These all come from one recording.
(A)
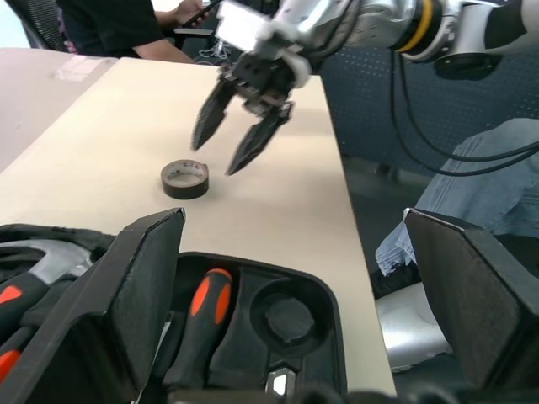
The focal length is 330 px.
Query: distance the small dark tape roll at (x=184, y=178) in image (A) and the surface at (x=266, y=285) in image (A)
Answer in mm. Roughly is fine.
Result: 171 millimeters
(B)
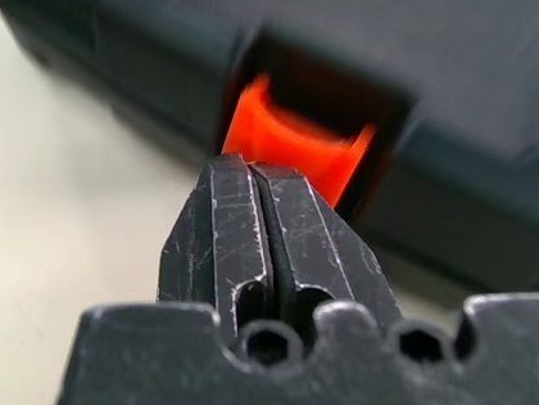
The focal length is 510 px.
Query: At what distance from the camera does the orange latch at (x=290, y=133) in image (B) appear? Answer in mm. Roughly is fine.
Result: 102 millimeters
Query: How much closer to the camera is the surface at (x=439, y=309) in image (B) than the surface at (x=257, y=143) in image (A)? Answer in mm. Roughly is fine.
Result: 181 millimeters
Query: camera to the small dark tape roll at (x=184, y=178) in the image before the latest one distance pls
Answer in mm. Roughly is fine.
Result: 363 millimeters
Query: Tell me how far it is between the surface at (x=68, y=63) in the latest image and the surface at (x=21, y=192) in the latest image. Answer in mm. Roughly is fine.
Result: 40 millimeters
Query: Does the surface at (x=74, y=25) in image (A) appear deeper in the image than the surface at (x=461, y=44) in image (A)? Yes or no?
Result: yes
